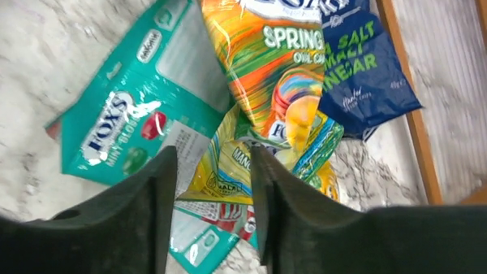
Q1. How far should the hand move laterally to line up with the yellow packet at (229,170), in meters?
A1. 0.007 m right

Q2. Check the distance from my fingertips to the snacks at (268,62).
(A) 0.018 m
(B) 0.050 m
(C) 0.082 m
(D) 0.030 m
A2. B

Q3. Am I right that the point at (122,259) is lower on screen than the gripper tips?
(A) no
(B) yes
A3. B

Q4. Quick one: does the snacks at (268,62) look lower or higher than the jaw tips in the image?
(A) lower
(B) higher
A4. B

